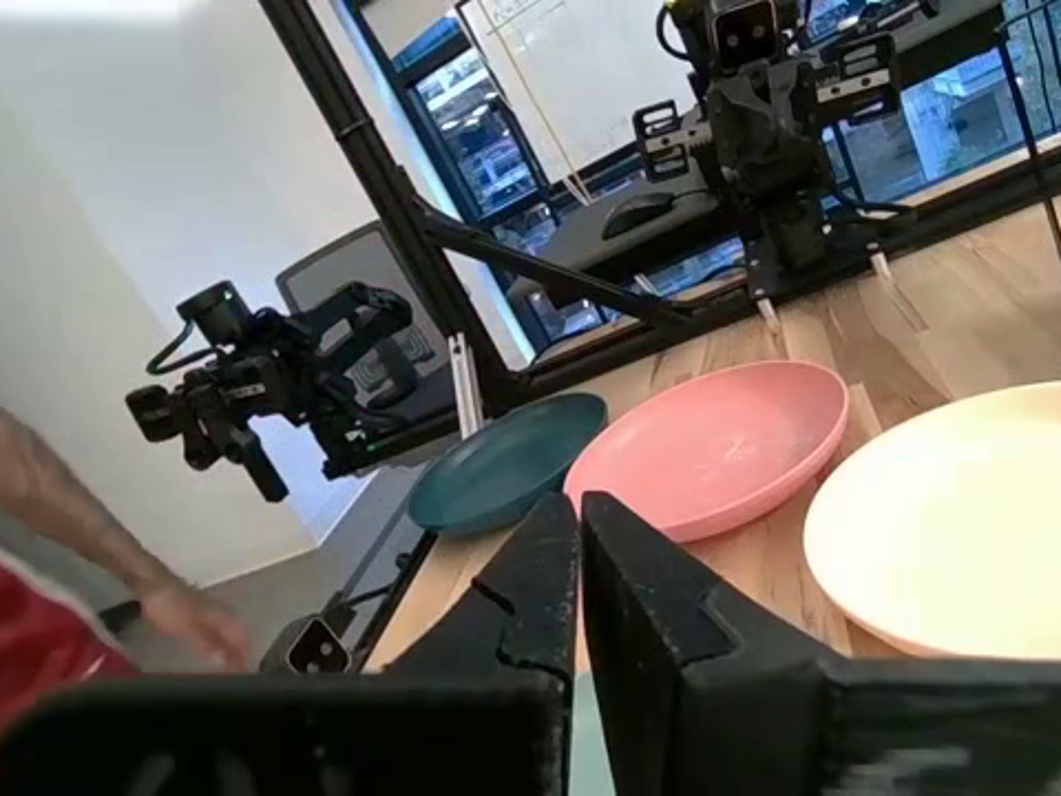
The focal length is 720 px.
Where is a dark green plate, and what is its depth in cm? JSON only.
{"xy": [487, 478], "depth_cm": 67.7}
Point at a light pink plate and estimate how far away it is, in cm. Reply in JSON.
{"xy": [712, 452], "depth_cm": 52.7}
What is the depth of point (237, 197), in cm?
278.7
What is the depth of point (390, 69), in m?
3.63
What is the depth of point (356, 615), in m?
0.57
